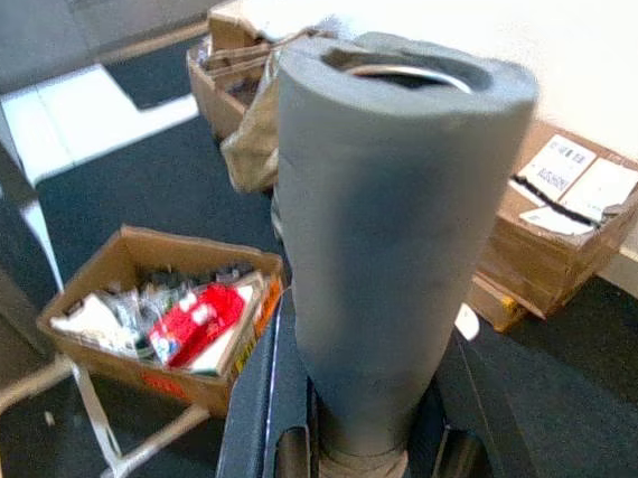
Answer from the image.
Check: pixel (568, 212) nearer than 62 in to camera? Yes
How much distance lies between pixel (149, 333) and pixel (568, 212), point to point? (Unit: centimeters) Roughly 89.4 cm
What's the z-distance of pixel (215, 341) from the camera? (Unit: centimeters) Roughly 88.7 cm
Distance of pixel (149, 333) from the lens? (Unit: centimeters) Roughly 97.2 cm
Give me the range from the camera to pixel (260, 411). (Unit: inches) Roughly 2.6 in
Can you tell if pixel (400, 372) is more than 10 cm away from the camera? No
